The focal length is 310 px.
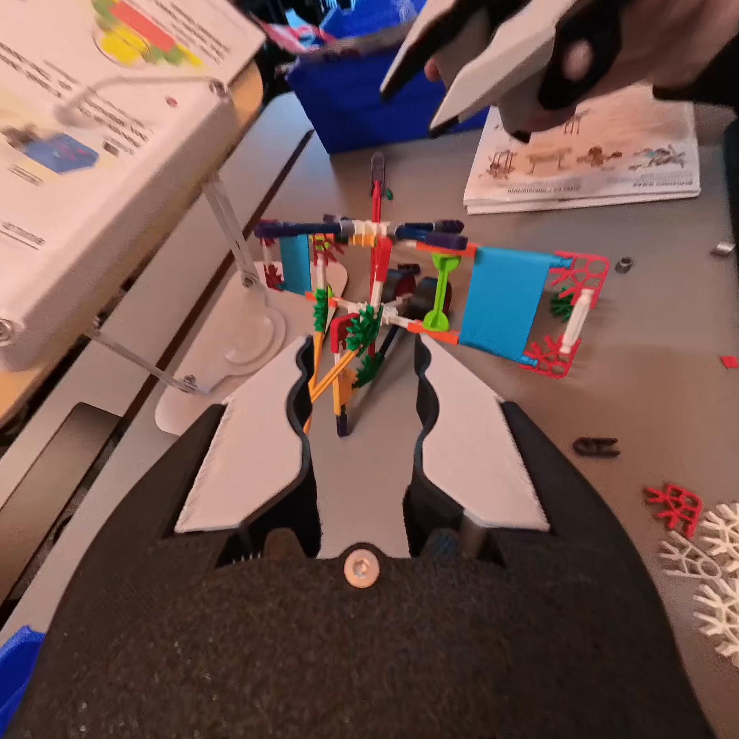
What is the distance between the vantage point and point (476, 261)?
174 millimetres

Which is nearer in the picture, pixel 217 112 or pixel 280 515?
pixel 280 515

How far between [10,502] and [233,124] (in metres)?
0.454

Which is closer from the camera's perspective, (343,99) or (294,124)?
(343,99)

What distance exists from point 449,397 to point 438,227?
17.4 cm

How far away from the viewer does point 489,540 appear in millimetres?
61

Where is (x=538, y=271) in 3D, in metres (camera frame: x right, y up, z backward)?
(0.085, 0.050, -0.157)

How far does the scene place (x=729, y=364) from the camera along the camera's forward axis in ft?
0.650

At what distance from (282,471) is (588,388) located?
0.228 m

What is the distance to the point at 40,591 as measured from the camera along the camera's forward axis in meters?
0.278

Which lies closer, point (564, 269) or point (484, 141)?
point (564, 269)

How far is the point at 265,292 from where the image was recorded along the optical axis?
36.2 centimetres

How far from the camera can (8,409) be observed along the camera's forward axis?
0.148 meters

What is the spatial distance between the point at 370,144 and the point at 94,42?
329 millimetres

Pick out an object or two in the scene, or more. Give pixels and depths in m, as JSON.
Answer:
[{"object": "paper sheet", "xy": [100, 132], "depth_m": 0.185}, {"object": "toy model", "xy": [376, 288], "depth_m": 0.192}, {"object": "booklet", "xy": [592, 168], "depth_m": 0.293}, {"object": "gray table", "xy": [599, 400], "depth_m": 0.213}]

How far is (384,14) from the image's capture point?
0.461 metres

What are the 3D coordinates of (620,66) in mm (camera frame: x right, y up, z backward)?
(170, 205, -210)

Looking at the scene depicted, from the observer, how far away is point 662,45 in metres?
0.199
